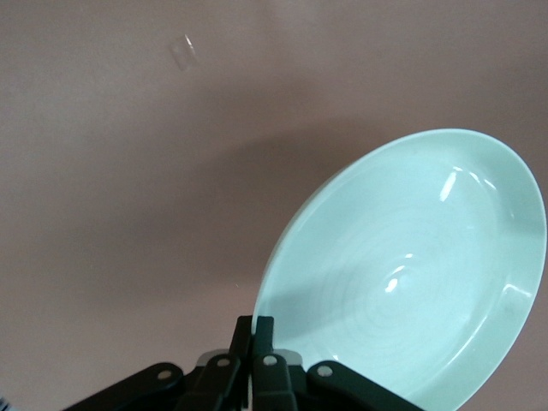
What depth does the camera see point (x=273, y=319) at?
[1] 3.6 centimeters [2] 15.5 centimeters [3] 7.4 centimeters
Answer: [2] 15.5 centimeters
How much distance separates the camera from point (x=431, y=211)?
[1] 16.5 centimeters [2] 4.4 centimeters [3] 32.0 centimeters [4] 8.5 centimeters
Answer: [1] 16.5 centimeters
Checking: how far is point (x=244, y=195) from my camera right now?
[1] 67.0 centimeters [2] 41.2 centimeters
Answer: [2] 41.2 centimeters
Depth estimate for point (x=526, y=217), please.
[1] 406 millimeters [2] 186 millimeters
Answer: [2] 186 millimeters
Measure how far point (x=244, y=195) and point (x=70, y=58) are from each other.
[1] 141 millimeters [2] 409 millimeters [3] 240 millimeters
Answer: [3] 240 millimeters
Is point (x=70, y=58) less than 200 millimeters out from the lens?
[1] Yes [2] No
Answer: [2] No
